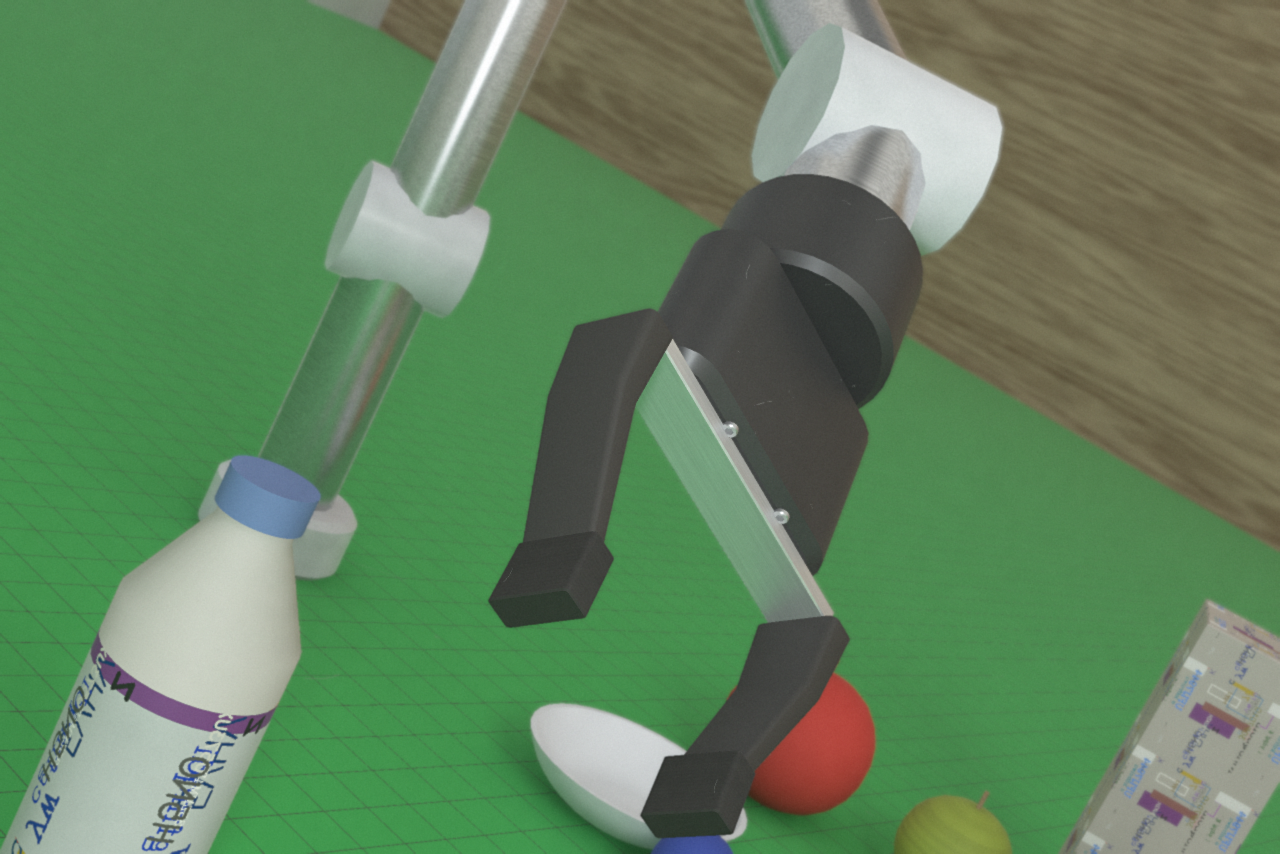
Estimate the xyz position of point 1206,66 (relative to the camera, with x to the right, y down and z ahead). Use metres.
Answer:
(1.013, -0.645, 3.391)

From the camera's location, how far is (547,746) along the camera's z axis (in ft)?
3.001

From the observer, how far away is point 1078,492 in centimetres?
274.1

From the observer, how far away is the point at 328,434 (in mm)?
988

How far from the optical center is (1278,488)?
3.238 m

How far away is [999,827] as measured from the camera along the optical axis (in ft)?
3.218

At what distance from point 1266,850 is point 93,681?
105.6cm

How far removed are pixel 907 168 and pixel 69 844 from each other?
348mm

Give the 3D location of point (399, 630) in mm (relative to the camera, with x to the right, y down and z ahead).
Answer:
(-127, 107, 1001)

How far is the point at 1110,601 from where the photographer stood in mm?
2049

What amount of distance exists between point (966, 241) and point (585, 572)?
3.252 metres

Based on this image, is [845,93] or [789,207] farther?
[845,93]

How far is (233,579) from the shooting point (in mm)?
580

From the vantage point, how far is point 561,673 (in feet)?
3.460

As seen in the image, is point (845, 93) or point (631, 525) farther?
point (631, 525)

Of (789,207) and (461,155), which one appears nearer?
(789,207)

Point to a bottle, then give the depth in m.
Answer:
(177, 682), 0.575 m

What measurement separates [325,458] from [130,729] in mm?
421
